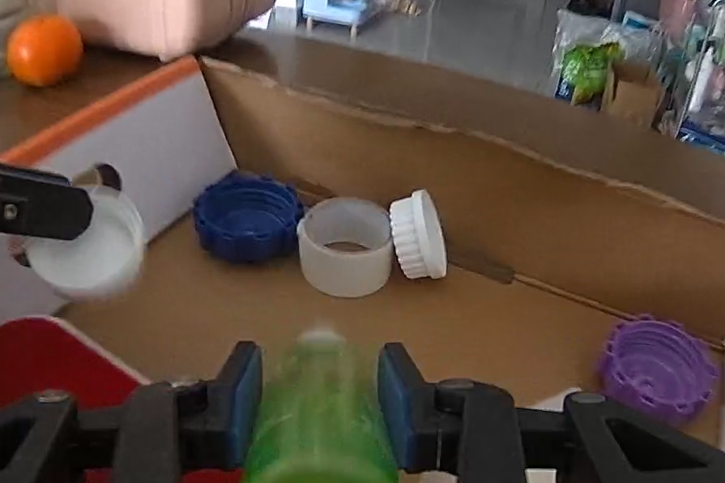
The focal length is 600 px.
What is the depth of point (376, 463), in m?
0.098
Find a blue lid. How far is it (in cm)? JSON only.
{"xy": [248, 216], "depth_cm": 29.1}
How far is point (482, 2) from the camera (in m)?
3.564
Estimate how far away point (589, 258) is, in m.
0.259
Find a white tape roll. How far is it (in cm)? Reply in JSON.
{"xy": [347, 275], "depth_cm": 26.5}
